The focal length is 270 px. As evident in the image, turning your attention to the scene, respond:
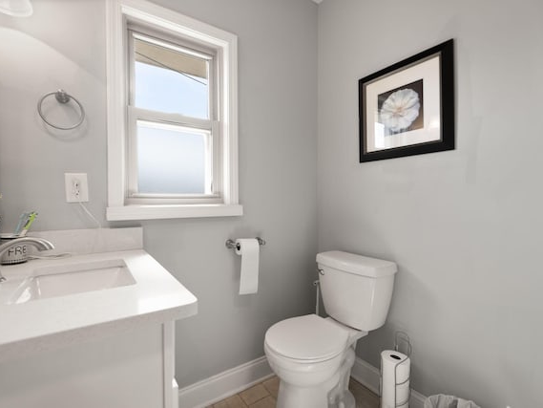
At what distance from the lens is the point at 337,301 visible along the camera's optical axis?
1504 millimetres

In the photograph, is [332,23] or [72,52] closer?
[72,52]

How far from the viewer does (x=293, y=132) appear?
184 centimetres

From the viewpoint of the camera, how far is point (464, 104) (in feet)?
4.02

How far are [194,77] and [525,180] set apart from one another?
5.48 feet

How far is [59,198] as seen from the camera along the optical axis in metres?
1.15

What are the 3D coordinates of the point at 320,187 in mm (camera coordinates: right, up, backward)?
(348, 117, -1953)

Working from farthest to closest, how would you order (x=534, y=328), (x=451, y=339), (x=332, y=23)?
1. (x=332, y=23)
2. (x=451, y=339)
3. (x=534, y=328)

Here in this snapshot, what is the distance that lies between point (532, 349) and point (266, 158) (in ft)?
4.90

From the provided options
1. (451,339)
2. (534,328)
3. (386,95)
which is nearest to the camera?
(534,328)

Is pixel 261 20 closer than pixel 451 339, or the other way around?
pixel 451 339

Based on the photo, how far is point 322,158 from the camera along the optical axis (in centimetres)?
194

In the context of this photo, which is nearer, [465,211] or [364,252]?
[465,211]

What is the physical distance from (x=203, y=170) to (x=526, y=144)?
1503 millimetres

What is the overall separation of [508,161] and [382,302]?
2.76ft

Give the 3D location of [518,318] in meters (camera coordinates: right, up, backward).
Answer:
(0.98, -0.45, -1.08)

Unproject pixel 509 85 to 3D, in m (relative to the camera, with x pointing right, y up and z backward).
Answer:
(0.95, 0.48, -1.10)

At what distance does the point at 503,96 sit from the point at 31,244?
1.74 metres

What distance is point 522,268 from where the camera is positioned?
107 cm

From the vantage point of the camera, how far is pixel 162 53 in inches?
59.4

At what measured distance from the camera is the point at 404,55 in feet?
4.77

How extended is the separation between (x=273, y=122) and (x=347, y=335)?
1.28m

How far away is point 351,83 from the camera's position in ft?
5.66
